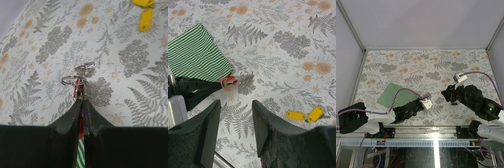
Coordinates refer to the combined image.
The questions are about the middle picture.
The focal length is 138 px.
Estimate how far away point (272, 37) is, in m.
0.467
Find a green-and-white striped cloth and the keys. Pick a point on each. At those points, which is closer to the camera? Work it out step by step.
Green-and-white striped cloth: pixel (194, 56), depth ≈ 49.9 cm
Keys: pixel (295, 114), depth ≈ 36.5 cm
Depths: 36.5 < 49.9
Closer to the camera: keys
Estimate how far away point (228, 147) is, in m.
0.380
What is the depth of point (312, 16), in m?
0.460
